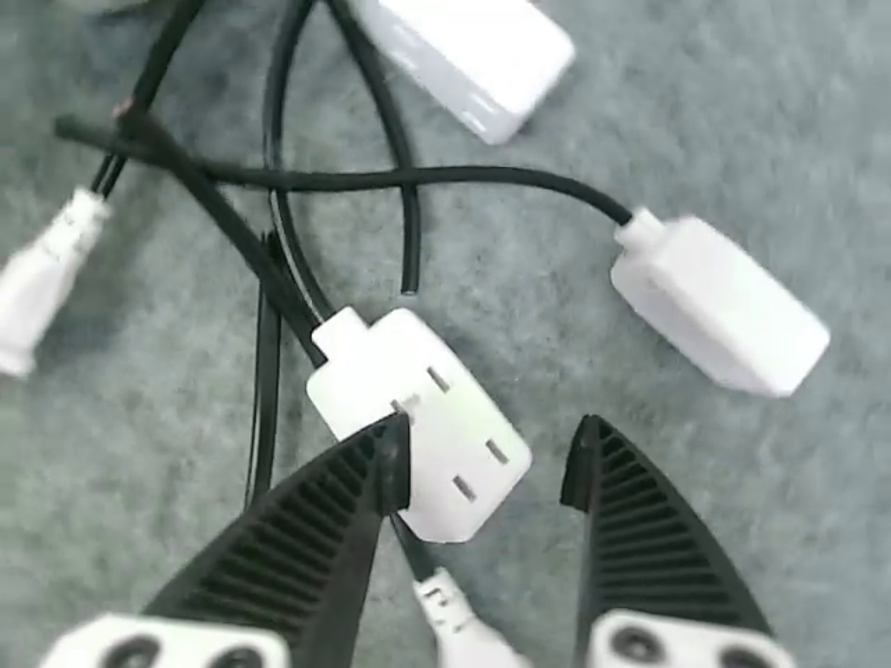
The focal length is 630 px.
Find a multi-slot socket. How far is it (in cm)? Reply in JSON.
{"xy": [432, 404], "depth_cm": 14.6}
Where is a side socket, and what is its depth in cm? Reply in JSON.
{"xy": [717, 301], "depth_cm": 16.1}
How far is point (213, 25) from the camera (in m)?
0.160
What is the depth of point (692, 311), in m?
0.162
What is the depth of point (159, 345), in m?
0.159
